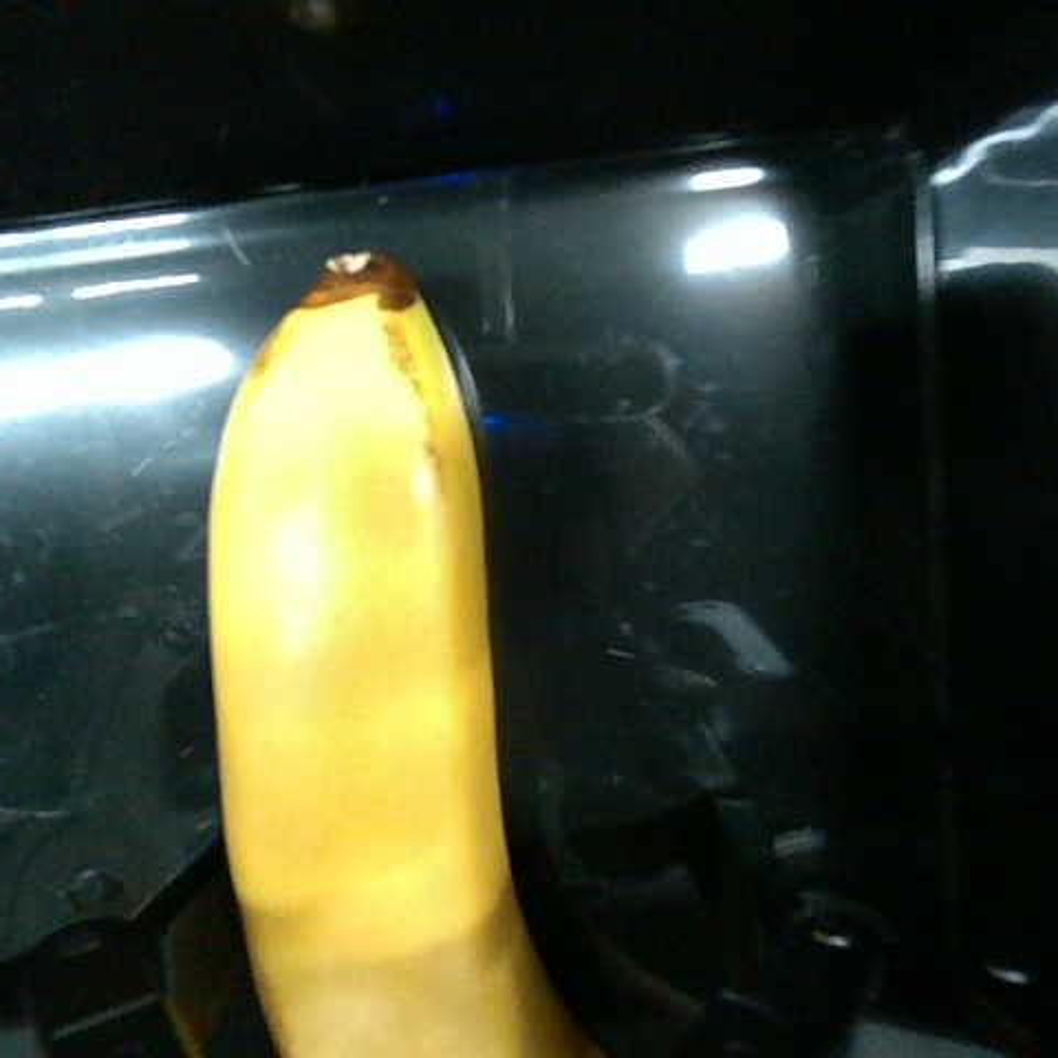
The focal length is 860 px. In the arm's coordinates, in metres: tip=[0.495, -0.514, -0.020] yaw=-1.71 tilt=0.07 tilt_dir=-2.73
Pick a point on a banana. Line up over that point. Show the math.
Banana: at (349, 578)
Spot straight below the gripper: (500, 861)
Error right in the picture ≈ -0.014 m
Error up in the picture ≈ 0.066 m
Picture right, in the arm's axes = (cos(yaw), sin(yaw)) = (cos(-1.71), sin(-1.71)) = (-0.139, -0.990)
Picture up, in the arm's axes = (-sin(yaw), cos(yaw)) = (0.990, -0.139)
Move = error right × picture right + error up × picture up = -0.014 × (-0.139, -0.990) + 0.066 × (0.990, -0.139) = (0.067, 0.005) m
Goal = tip + move = (0.495, -0.514) + (0.067, 0.005) = (0.562, -0.509) m
Distance to move = √(0.067² + 0.005²) = 0.067 m
Lined up before moving (within 0.02 m)? 0.067 ≥ 0.02, so no
